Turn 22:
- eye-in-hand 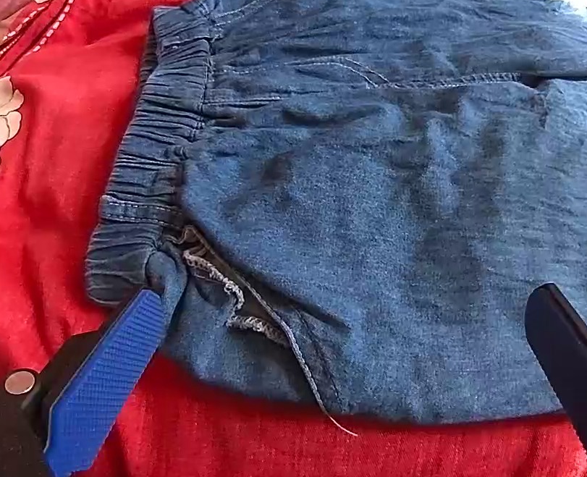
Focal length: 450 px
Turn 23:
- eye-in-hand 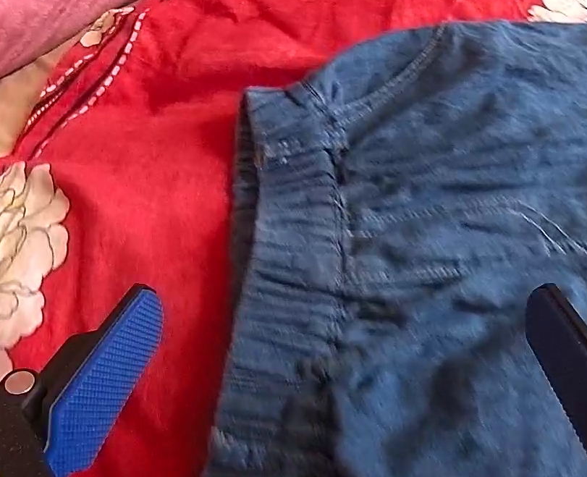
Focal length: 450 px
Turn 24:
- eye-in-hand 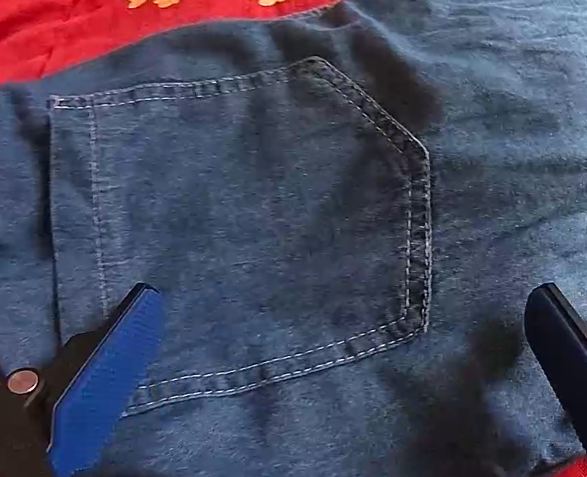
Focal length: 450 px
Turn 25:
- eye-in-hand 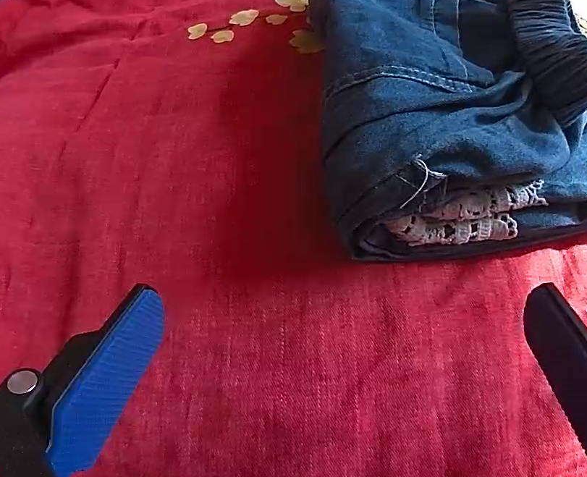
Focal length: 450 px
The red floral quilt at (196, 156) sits 21 cm from the camera.
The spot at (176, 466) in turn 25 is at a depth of 14 cm.
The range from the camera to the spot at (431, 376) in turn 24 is 11 cm.
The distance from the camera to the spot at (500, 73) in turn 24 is 15 cm.
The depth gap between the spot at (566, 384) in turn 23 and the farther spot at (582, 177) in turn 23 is 10 cm.
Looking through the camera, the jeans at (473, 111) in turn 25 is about 15 cm away.
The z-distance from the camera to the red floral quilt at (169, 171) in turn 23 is 22 cm.
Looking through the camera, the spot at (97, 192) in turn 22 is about 21 cm away.
